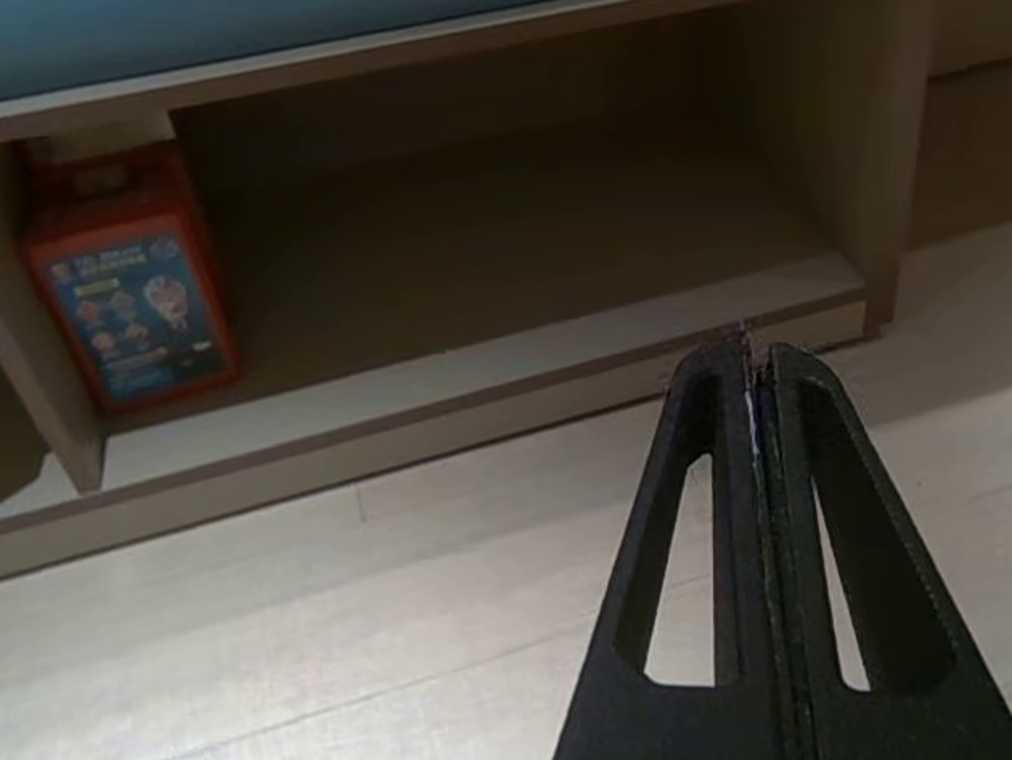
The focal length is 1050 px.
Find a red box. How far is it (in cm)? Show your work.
Position in the image: (119, 256)
Endpoints: (92, 159), (157, 403)
Span in pixels = √((157 - 92)² + (403 - 159)²) = 253 px
Actual span ≈ 23.3 cm
Distance = focal length · actual span / span in pixels = 1050 · 23.3 / 253 = 96.7 cm
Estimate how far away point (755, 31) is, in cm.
120.7
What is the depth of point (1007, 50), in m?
1.66
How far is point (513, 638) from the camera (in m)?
0.90
